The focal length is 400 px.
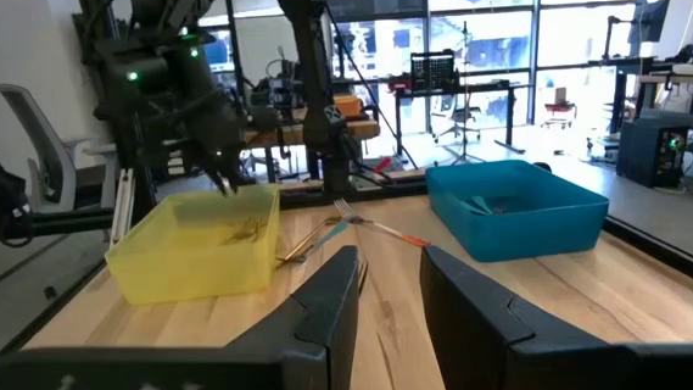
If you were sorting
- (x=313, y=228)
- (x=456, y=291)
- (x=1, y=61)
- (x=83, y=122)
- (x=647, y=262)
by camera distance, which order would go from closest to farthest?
(x=456, y=291)
(x=647, y=262)
(x=313, y=228)
(x=1, y=61)
(x=83, y=122)

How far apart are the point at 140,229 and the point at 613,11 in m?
4.40

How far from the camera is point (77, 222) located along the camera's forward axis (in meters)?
0.77

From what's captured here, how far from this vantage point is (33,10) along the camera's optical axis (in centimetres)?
292.1

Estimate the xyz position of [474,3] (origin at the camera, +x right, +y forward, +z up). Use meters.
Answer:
(1.202, 3.662, 1.800)

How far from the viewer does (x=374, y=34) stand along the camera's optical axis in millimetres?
3757

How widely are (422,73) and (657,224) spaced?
2214 mm

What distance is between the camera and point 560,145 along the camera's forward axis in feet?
12.29

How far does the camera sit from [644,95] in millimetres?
3312

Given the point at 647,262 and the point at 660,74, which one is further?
the point at 660,74

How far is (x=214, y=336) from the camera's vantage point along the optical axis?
39.9 centimetres

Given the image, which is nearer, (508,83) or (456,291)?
(456,291)

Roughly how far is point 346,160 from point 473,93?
11.068 ft

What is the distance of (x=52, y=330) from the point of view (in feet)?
1.41

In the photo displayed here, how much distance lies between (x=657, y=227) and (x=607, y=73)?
2.01 m

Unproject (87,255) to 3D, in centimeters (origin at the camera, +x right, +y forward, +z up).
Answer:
(-172.5, 267.8, -40.2)

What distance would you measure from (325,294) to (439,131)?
3.98 m

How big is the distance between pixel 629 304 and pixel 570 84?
4.00 m

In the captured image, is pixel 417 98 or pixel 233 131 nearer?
pixel 233 131

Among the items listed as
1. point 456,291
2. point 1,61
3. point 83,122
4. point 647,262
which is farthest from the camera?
point 83,122

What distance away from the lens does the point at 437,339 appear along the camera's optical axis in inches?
3.53

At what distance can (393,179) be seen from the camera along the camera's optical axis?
810 mm

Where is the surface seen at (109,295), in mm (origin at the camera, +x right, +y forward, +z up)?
(-292, 494, -124)
